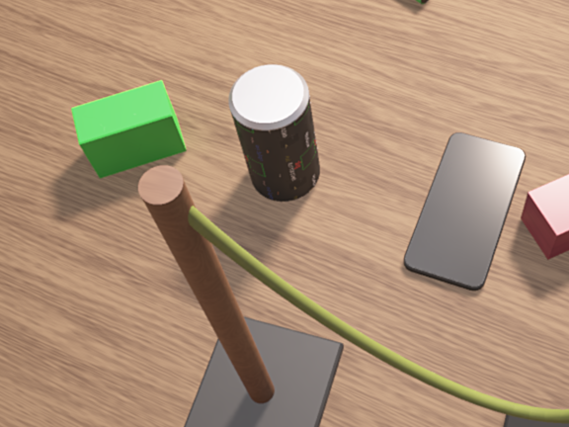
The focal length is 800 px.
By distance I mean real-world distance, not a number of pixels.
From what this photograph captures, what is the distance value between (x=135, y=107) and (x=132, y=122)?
0.017 meters

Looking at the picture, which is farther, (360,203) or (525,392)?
(360,203)

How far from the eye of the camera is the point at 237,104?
65.1 centimetres

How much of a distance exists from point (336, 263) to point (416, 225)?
0.078 meters

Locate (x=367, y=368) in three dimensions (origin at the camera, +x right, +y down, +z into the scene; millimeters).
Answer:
(69, 127, 656)

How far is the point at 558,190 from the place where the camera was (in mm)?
664

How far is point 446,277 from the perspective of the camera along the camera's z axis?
67.8cm

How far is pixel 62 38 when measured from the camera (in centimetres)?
87.7

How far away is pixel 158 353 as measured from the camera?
0.685 m

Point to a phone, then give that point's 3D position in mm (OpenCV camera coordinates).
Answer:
(465,212), at (161, -1, 707)

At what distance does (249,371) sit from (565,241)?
0.291m

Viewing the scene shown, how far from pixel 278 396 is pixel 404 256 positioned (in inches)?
6.45

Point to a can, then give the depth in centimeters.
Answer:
(276, 131), 64.4 centimeters

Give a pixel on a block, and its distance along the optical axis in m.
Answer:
(128, 129), 0.733 m

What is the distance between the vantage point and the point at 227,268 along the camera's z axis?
0.717m

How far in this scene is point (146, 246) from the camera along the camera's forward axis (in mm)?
738

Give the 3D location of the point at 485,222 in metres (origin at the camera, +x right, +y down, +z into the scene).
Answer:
(0.177, 0.008, 0.699)

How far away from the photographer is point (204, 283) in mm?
438

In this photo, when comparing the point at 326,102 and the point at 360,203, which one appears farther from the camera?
the point at 326,102
